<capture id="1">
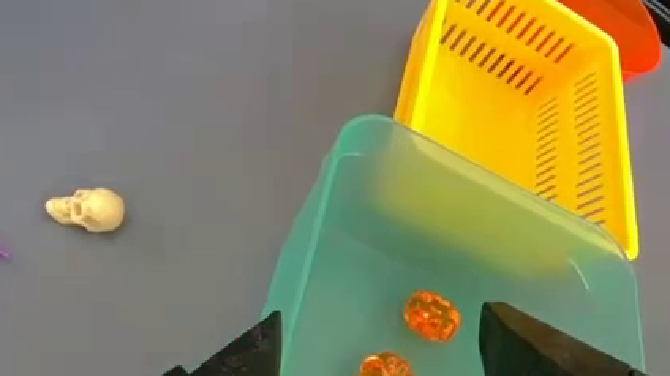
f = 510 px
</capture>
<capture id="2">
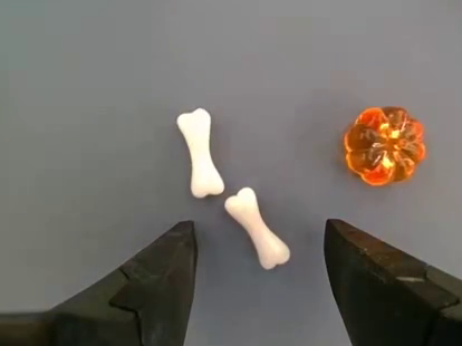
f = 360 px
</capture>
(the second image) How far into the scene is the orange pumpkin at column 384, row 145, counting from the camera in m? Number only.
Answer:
0.106
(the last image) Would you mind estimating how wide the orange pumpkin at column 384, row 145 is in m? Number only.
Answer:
0.024
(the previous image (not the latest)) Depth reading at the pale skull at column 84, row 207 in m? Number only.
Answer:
0.174
